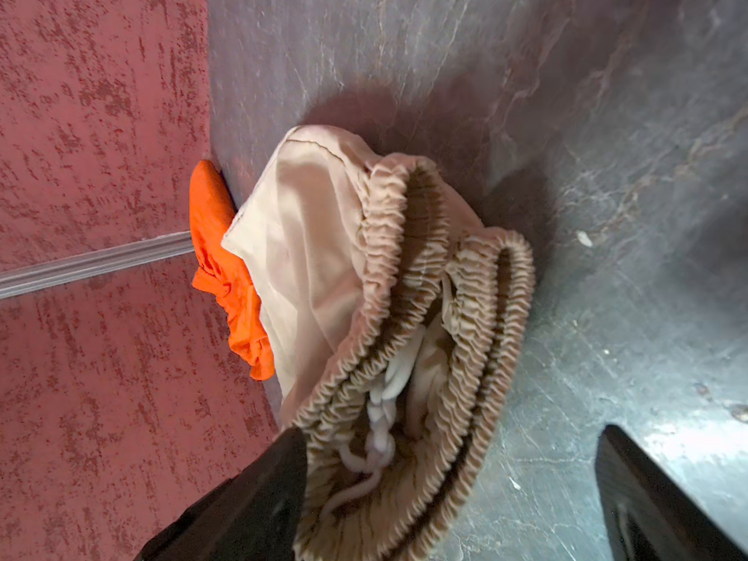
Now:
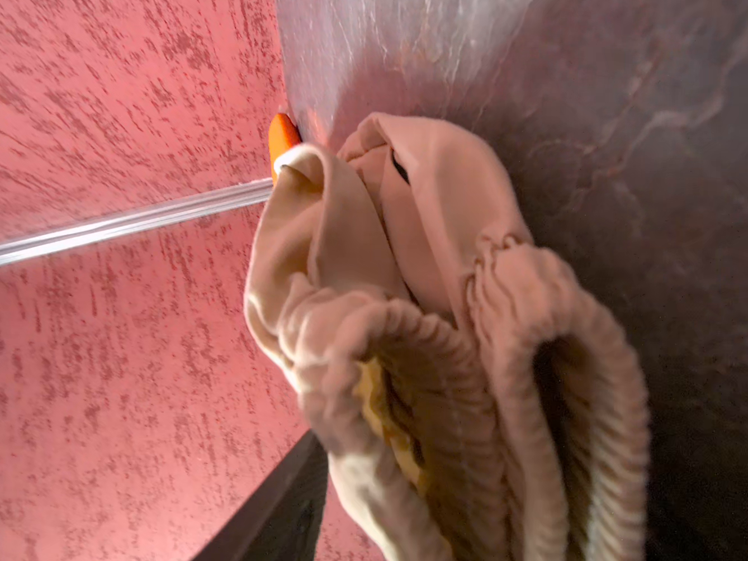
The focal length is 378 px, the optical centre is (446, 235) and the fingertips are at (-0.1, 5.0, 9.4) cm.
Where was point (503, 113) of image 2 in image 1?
[436, 111]
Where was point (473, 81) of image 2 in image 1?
[415, 94]
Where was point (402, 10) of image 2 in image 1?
[359, 55]
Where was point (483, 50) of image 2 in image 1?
[422, 74]
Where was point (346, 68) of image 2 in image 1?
[298, 103]
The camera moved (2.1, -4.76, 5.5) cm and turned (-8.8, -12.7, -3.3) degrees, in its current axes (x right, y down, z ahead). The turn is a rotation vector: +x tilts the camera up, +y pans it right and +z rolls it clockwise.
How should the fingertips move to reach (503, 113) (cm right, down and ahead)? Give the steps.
Same point in image 1: (436, 111)
Lens distortion: small
Corrected for the turn = (436, 111) rotated by (8.8, 12.7, 3.3) degrees = (533, 41)
Parallax in y = 41 - 113 = -72 px
Pixels from centre = 41 - 235 = -194 px
Depth = (focal length · move down - pixels from centre · move ahead) / parallax = (378 · (-4.76) - (-194) · 5.5) / (-72) = (-1799.28 - (-1067)) / (-72) = -732.28 / (-72) = 10.2 cm
Right of the camera ≈ 1.5 cm
Down from the camera ≈ -3.1 cm
From the fingertips = (right, down, depth) - fingertips = (1.5, -3.1, 10.2) - (-0.1, 5.0, 9.4) = (1.6, -8.1, 0.8) cm
Would closing now pinch that exact spot? no
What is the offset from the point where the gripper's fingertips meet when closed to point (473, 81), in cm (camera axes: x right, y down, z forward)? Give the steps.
Same point in image 1: (415, 94)
Lens distortion: small, but non-square pixels can throw off triangulation
Depth by eye ≈ 11.8 cm
Right of the camera ≈ 0.9 cm
Down from the camera ≈ -4.5 cm
From the fingertips = (right, down, depth) - fingertips = (0.9, -4.5, 11.8) - (-0.1, 5.0, 9.4) = (1.0, -9.5, 2.4) cm
Would closing now pinch that exact spot? no
